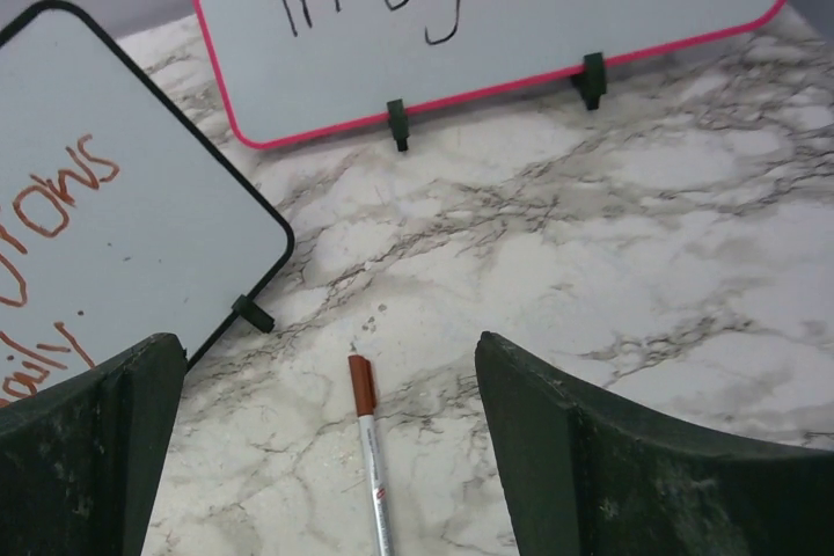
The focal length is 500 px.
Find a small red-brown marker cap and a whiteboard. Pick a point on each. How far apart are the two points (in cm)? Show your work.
Small red-brown marker cap: at (365, 393), depth ≈ 33.0 cm
Whiteboard: at (9, 292), depth ≈ 29.1 cm
Offset in the image plane ≈ 22.0 cm
Depth offset = 33.0 − 29.1 = 3.9 cm
Total distance = √(offset in the image plane² + depth offset²) = √(22.0² + 3.9²) = 22.3 cm
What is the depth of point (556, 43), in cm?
37.1
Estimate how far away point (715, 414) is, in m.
0.285
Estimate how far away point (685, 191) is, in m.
0.348
